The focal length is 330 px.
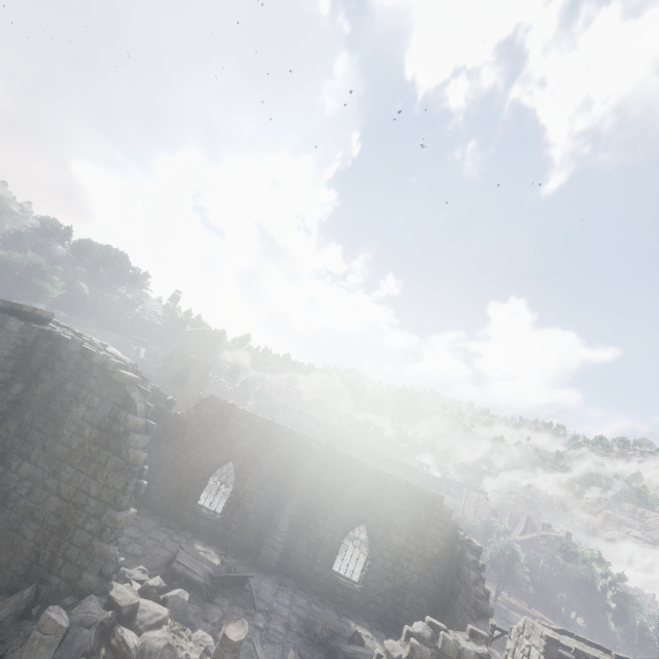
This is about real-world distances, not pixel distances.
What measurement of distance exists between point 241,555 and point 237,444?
221 inches

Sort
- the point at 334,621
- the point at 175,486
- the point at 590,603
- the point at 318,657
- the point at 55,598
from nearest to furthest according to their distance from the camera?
the point at 55,598, the point at 318,657, the point at 334,621, the point at 175,486, the point at 590,603

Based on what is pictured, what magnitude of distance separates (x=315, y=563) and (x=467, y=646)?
417 inches

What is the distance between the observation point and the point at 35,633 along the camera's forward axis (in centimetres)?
644

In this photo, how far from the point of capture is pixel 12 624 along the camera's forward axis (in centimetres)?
838

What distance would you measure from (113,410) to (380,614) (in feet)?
54.9

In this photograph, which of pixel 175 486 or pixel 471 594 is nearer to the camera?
pixel 471 594

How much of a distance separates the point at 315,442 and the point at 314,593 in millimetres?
7396

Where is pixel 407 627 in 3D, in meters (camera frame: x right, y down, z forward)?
(2.21, 8.48, 9.38)

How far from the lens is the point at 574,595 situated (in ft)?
155

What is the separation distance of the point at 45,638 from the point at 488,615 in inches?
640

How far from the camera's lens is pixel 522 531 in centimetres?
7150

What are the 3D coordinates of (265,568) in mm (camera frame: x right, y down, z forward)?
(-3302, 12283, 16906)

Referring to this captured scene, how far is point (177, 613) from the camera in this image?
413 inches

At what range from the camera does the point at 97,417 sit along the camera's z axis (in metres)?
10.5

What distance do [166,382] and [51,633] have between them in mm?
40712

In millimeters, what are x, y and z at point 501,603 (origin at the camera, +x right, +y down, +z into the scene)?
(24405, 38830, 46625)

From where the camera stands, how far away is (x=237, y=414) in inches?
778

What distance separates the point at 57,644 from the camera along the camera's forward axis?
21.6ft

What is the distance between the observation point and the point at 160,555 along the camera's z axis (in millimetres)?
14445

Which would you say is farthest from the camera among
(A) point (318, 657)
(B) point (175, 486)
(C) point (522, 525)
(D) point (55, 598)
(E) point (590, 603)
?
(C) point (522, 525)

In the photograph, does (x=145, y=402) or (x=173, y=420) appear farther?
(x=173, y=420)

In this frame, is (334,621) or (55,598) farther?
(334,621)
